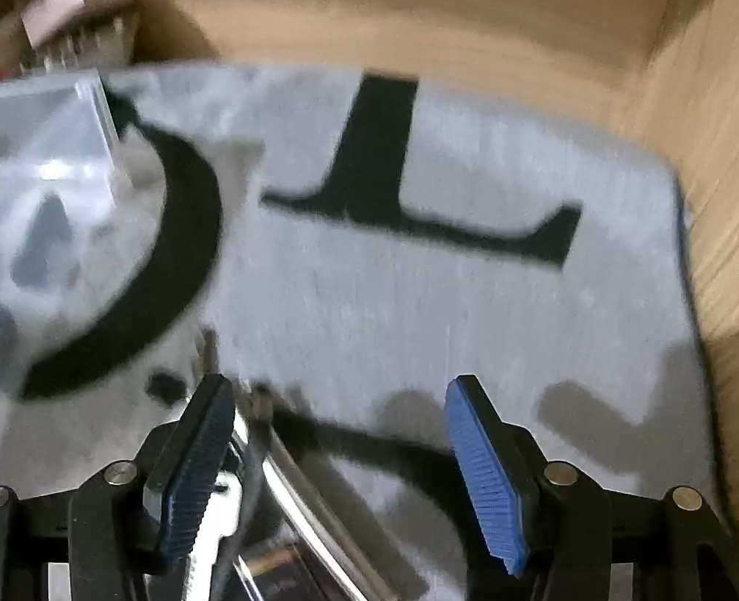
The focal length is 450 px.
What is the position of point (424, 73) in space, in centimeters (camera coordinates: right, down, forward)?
(4.7, -18.3, 33.4)

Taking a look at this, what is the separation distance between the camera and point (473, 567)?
0.456ft

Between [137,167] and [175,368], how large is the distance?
0.14m

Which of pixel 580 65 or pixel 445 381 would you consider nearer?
pixel 445 381

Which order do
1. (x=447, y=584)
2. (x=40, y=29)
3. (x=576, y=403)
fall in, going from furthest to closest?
(x=40, y=29) → (x=576, y=403) → (x=447, y=584)

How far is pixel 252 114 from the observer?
274 mm

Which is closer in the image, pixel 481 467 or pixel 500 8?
pixel 481 467

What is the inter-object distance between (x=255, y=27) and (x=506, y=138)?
0.23 metres

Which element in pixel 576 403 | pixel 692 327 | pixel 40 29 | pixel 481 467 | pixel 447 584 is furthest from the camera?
pixel 40 29

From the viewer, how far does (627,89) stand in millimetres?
298

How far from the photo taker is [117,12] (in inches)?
11.09

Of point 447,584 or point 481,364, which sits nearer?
point 447,584

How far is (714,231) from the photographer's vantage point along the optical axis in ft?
0.64

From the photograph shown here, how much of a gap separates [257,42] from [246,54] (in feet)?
0.05

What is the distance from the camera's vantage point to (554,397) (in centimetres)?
18.0

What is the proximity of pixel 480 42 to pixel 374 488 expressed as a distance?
316 mm

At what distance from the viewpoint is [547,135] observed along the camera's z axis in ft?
0.85

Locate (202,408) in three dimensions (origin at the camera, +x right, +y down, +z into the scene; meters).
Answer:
(-0.036, 0.024, 0.093)

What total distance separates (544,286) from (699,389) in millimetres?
100

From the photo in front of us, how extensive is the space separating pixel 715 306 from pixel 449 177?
0.17 meters

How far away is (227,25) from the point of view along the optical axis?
12.54 inches

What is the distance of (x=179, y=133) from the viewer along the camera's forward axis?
10.33 inches

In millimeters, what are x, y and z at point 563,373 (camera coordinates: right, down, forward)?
(86, 33, 186)
